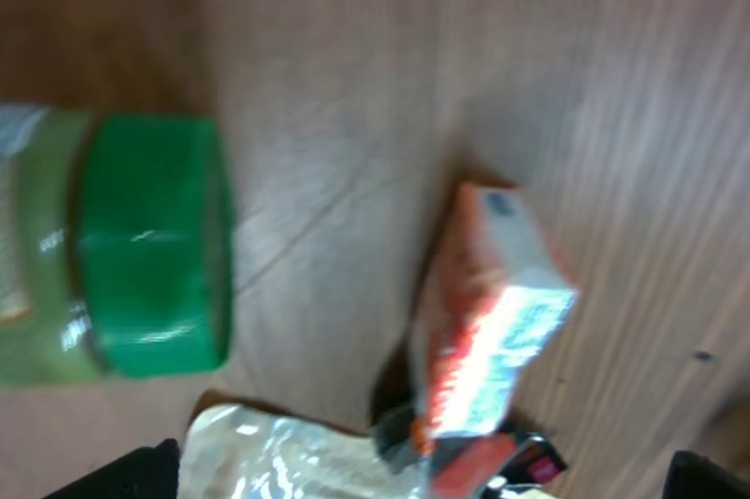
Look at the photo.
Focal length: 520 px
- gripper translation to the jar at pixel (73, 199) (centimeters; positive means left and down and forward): [6.7, -4.5, 2.5]
